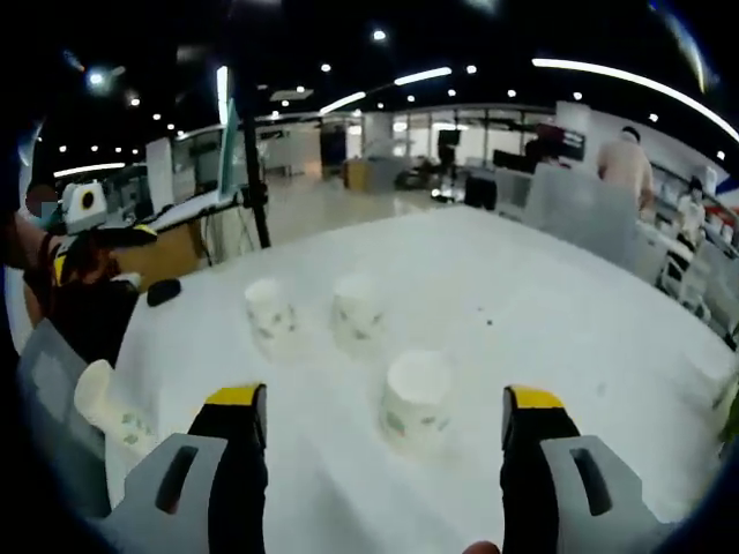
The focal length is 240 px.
Could you estimate how far the white table seen at (577, 312) is from the camera (cm)?
=> Around 34.1 cm.
If I'm looking through this camera, how far away is the point at (587, 229) (cm)?
=> Roughly 61.1 cm.
Point to a black pole.
=> (248, 150)
